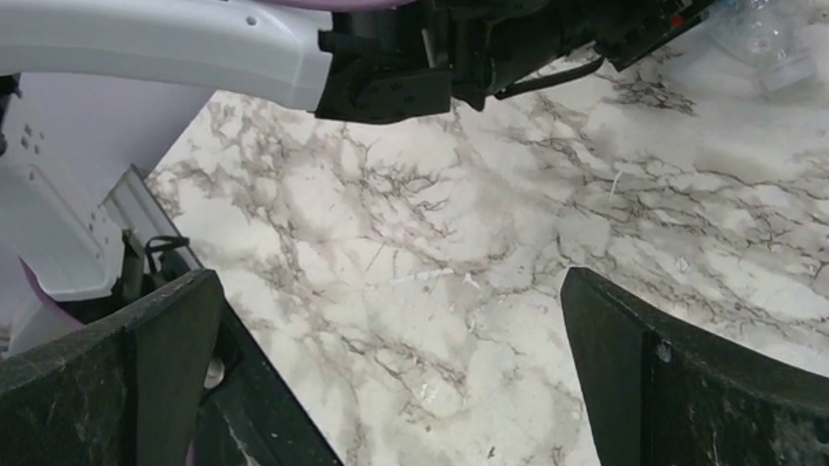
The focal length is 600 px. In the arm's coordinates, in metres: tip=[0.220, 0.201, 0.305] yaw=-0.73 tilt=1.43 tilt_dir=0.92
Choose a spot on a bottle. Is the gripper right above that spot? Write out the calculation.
Bottle: at (755, 21)
Going straight down, the gripper lands at: (638, 437)
Offset right in the image ≈ 0.144 m
Offset up in the image ≈ 0.277 m
Image right, in the arm's axes = (cos(yaw), sin(yaw)) = (cos(-0.73), sin(-0.73)) = (0.745, -0.667)
Image up, in the arm's axes = (-sin(yaw), cos(yaw)) = (0.667, 0.745)
Move = offset right * image right + offset up * image up = 0.144 * (0.745, -0.667) + 0.277 * (0.667, 0.745) = (0.292, 0.110) m
Goal = tip + move = (0.220, 0.201) + (0.292, 0.110) = (0.512, 0.311) m
Length of the move = sqrt(0.292^2 + 0.110^2) = 0.312 m
Lined up (within 0.02 m)? 0.312 >= 0.02, so no
